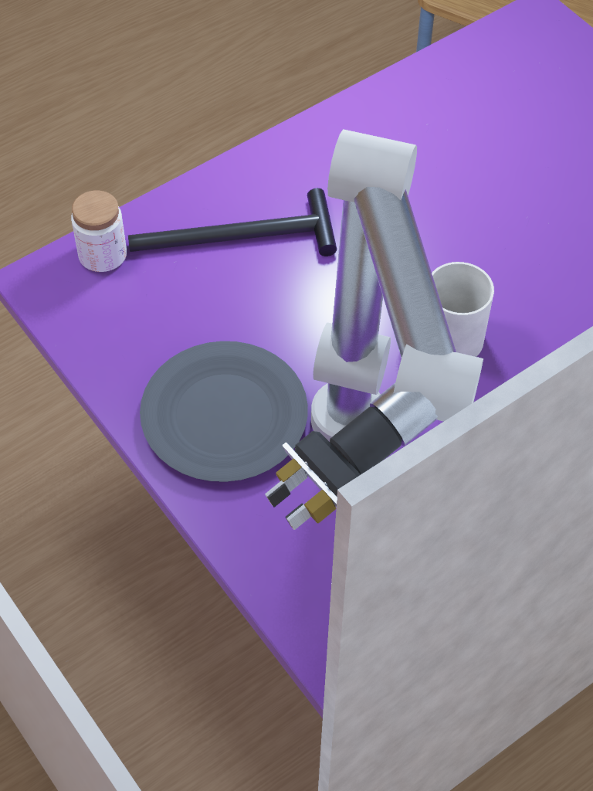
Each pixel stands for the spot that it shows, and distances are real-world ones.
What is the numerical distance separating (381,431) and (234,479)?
40.5cm

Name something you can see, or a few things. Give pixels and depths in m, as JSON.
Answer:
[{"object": "hammer", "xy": [249, 230], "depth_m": 2.029}, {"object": "plate", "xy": [223, 411], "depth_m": 1.876}]

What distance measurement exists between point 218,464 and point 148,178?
53.18 inches

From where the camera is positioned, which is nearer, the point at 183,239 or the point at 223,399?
the point at 223,399

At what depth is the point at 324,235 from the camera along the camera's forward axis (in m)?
2.019

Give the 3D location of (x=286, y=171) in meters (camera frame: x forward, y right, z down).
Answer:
(2.125, -0.015, -0.342)

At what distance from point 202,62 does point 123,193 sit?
433 mm

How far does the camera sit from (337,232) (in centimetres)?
205.8

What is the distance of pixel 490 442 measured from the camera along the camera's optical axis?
1.271 m

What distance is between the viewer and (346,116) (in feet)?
7.185

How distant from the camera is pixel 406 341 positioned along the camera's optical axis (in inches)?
57.83

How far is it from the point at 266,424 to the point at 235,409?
0.157 ft

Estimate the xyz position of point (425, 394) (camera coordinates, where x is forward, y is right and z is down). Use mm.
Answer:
(1448, 134, -1)

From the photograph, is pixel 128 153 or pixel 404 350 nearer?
pixel 404 350

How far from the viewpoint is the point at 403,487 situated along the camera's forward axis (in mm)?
1216

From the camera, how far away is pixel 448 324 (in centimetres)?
185.4

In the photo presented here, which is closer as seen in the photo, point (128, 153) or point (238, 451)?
point (238, 451)

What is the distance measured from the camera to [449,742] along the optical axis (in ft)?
6.686
